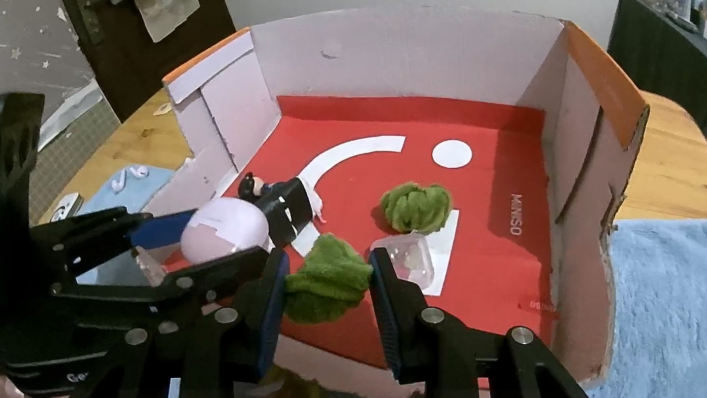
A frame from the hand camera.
Width across the green fuzzy scrunchie @ (x=333, y=279), please. (Unit: centimetres) Leave out the unit.
2.3

